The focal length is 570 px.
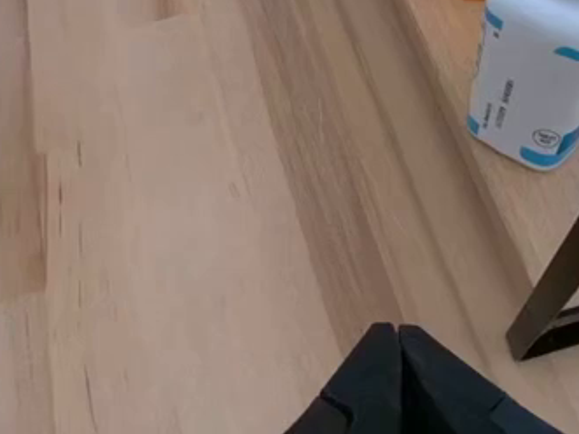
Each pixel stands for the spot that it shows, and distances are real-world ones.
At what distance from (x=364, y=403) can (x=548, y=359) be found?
0.158 meters

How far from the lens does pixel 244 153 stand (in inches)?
10.55

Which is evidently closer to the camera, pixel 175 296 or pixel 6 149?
pixel 175 296

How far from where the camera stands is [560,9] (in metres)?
0.137

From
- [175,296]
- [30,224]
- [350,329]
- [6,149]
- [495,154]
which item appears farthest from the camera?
[6,149]

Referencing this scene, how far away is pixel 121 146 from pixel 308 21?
0.114 metres

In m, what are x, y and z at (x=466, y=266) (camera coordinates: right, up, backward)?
(0.072, -0.020, -0.223)

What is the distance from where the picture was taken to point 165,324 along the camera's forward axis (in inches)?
9.19

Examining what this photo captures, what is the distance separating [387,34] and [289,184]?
0.098 meters

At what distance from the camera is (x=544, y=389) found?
195 millimetres

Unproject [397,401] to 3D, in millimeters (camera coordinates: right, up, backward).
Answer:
(14, -24, -72)

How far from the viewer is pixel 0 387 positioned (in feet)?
0.763

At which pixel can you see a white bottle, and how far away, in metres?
(560, 51), 0.141 metres

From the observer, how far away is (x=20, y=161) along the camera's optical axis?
0.943 feet

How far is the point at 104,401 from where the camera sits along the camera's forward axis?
0.729 feet

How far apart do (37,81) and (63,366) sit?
15.7 cm

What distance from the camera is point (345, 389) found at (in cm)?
7.5

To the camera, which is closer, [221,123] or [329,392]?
[329,392]
